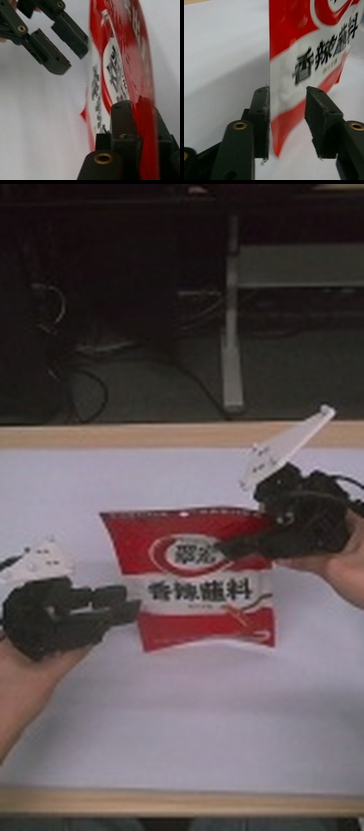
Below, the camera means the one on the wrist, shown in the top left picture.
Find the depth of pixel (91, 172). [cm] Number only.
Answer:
6.5
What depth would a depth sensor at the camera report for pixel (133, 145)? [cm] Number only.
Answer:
7.8
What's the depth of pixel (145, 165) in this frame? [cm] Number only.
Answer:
7.3
